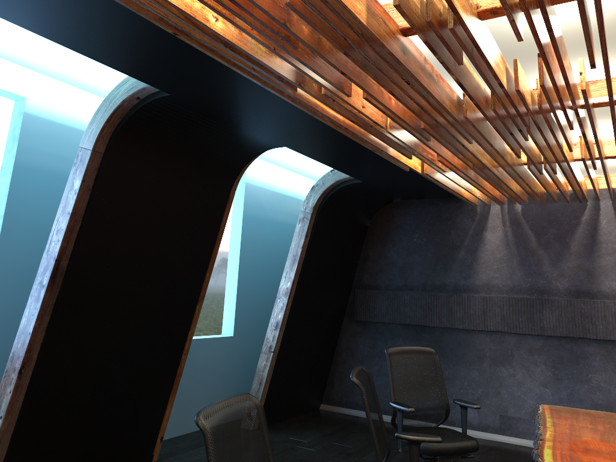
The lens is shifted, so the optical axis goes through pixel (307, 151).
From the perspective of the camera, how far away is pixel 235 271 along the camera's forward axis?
727 centimetres

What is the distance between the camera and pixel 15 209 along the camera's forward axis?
470cm

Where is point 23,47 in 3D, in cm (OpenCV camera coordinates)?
(-241, -89, 446)

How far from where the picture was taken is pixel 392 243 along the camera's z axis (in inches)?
309

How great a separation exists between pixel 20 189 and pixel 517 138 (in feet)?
14.1

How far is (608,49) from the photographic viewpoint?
158 inches

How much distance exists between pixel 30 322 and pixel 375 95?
3036mm

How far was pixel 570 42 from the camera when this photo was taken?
155 inches

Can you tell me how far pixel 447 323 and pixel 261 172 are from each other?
3363 mm

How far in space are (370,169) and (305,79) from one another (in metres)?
2.74

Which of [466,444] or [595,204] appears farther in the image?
[595,204]

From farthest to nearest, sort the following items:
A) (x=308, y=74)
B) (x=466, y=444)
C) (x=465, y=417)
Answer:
1. (x=465, y=417)
2. (x=466, y=444)
3. (x=308, y=74)

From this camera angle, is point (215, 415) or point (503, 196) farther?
point (503, 196)

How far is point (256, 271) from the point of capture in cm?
760

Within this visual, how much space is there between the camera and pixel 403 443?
14.1 ft

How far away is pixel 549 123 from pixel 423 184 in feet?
9.72

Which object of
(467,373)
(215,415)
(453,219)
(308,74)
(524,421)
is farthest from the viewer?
(453,219)

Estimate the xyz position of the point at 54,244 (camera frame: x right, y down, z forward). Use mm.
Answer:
(-1927, 704, 4010)

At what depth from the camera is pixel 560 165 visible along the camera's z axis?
489 centimetres

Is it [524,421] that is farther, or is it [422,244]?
[422,244]

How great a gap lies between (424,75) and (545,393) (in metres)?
5.11

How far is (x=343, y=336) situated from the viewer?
789cm

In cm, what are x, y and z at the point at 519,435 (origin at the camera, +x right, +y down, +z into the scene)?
(257, 344, 641)
